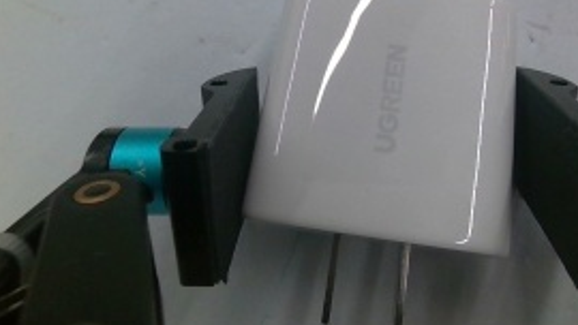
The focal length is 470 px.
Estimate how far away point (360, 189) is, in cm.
7.2
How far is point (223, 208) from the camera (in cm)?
6.9
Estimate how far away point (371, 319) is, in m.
0.096
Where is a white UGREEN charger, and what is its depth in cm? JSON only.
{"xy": [384, 148], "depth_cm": 7.3}
